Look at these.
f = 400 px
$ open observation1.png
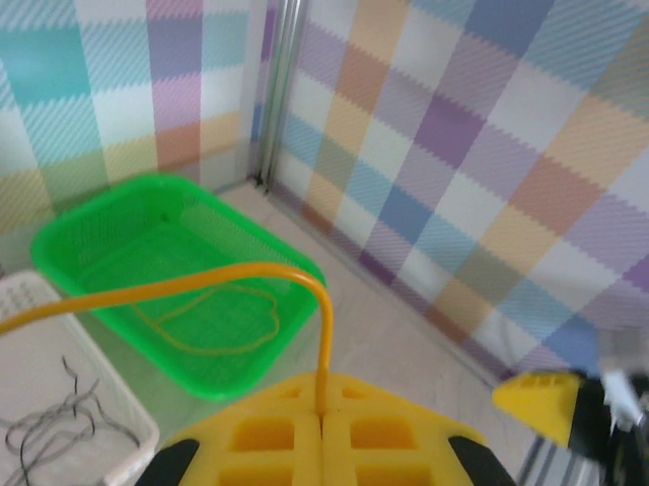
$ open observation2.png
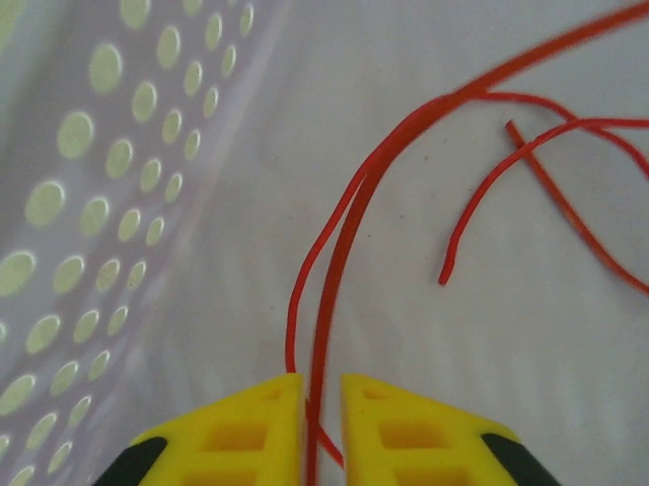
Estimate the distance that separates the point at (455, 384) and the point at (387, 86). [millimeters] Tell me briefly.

About 108 millimeters.

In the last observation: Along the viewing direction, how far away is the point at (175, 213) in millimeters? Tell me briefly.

It's roughly 131 millimeters from the lens.

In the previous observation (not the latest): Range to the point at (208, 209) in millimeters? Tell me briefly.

671 millimeters or so.

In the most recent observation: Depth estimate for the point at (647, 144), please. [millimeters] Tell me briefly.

Roughly 141 millimeters.

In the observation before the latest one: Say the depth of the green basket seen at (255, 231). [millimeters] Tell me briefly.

The camera is 644 millimeters from the green basket seen at (255, 231).

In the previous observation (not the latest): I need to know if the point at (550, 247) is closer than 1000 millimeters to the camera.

yep

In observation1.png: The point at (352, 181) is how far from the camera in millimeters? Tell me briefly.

Maybe 775 millimeters.

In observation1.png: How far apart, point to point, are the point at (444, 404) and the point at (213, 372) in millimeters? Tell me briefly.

Roughly 357 millimeters in a straight line.

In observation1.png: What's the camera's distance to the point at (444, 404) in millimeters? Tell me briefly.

It's 618 millimeters away.

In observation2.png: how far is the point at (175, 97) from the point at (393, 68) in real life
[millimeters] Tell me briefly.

That's roughly 80 millimeters.

